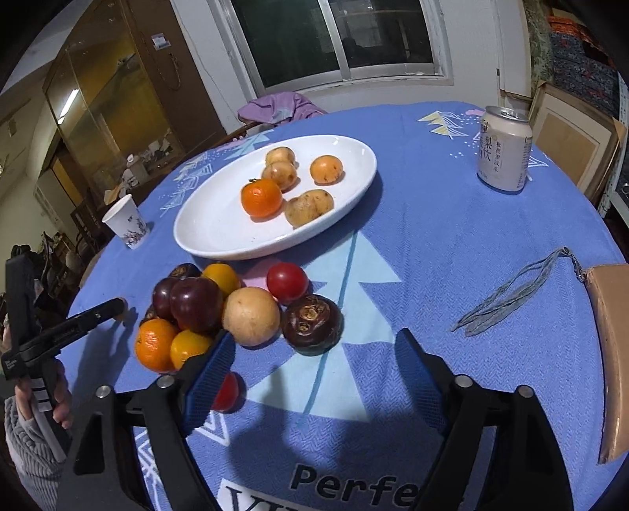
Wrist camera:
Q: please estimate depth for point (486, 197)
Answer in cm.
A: Approx. 20.9 centimeters
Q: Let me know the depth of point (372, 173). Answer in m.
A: Approx. 0.217 meters
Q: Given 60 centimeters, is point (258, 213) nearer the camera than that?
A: Yes
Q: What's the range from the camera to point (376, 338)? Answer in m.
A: Approx. 0.152 meters
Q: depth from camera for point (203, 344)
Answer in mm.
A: Approx. 154 millimeters
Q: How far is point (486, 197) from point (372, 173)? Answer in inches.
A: Approx. 5.2 inches
